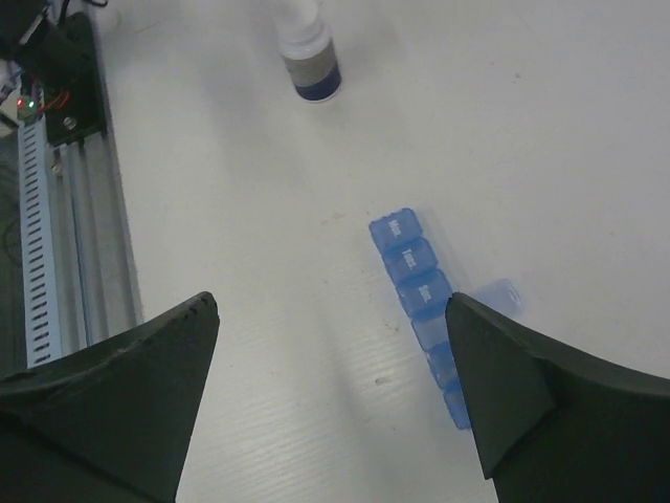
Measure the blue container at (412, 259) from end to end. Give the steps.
True size ≈ 3.9 cm
Endpoints: (387, 270), (432, 250)
Apparent size = sqrt((432 - 387)^2 + (270 - 250)^2) = 49 px
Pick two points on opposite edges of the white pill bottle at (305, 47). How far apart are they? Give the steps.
True size ≈ 4.7 cm
Endpoints: (281, 54), (332, 41)
Apparent size = sqrt((332 - 281)^2 + (54 - 41)^2) = 53 px
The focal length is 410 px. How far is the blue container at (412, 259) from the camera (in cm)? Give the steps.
Depth = focal length * true size / apparent size = 410 * 3.9 / 49 = 32.6 cm
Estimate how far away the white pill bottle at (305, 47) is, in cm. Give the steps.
Depth = focal length * true size / apparent size = 410 * 4.7 / 53 = 36.4 cm
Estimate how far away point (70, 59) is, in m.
0.471
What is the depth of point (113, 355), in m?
0.092
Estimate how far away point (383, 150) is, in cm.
38.3
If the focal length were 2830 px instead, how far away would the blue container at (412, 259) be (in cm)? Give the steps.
Depth = focal length * true size / apparent size = 2830 * 3.9 / 49 = 225.2 cm
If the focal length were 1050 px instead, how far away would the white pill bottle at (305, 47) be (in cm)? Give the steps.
Depth = focal length * true size / apparent size = 1050 * 4.7 / 53 = 93.1 cm
